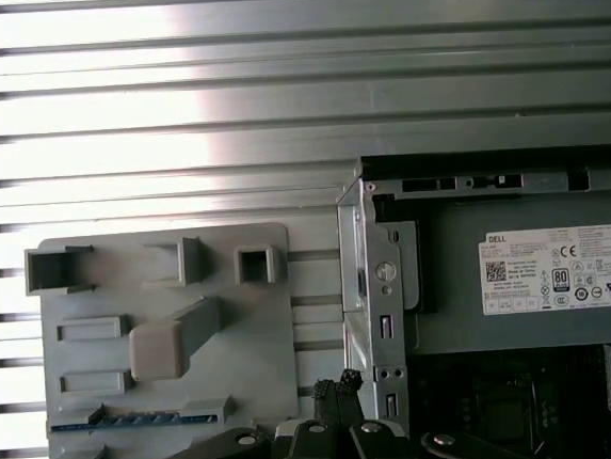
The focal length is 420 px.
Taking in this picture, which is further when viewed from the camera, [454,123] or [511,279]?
[454,123]

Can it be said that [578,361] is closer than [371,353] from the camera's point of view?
No

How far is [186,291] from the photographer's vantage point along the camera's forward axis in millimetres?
368

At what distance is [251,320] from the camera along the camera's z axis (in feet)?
1.205

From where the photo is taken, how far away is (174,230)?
0.372 metres

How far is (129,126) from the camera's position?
1.249ft

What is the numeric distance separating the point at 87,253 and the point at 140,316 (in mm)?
72

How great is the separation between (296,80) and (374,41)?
8.0 centimetres

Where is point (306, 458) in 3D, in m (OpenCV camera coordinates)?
(0.000, 0.048, 0.089)

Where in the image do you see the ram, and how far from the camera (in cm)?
(130, 421), 35.3 cm

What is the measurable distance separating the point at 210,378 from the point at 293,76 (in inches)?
10.89

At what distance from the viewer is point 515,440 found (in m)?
0.348

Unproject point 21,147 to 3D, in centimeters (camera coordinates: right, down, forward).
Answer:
(-25.7, -7.4, 38.1)

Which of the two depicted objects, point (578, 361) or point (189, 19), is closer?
point (578, 361)

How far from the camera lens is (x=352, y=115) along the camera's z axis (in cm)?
38.0

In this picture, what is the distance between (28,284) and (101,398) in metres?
0.116

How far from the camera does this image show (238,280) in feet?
1.081

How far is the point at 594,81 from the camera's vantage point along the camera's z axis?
1.248 feet
